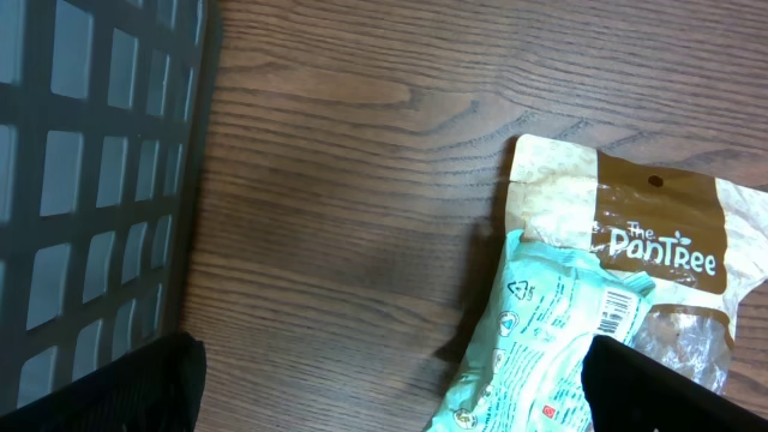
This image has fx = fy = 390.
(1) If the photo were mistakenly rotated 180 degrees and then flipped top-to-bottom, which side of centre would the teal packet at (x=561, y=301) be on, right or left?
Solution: left
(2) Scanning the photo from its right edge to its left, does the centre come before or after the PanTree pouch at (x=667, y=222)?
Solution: after
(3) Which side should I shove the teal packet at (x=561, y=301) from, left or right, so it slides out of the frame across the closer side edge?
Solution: left
